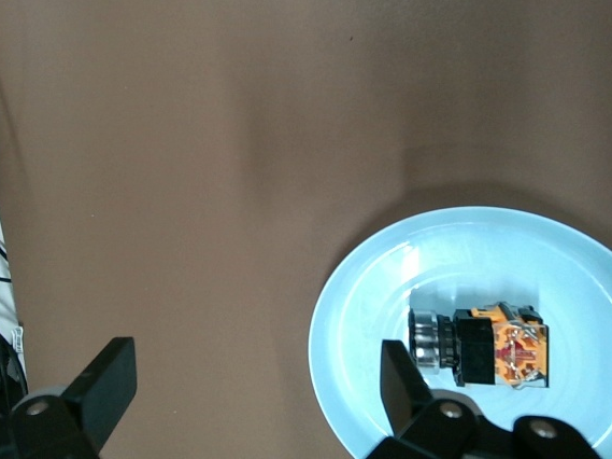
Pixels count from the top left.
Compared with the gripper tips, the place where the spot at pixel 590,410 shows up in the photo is lower.
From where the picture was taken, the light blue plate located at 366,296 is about 25.3cm away.
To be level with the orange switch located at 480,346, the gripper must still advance 4.8cm.
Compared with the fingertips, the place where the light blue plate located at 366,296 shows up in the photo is higher.
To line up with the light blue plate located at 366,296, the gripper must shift right.
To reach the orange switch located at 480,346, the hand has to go right.
